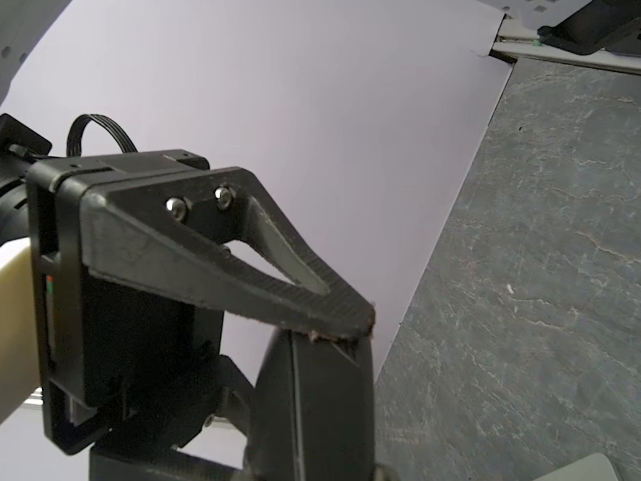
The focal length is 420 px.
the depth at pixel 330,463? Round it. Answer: 7 cm.
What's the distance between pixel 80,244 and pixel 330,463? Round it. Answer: 8 cm.
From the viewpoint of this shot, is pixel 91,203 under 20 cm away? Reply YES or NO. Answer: YES.
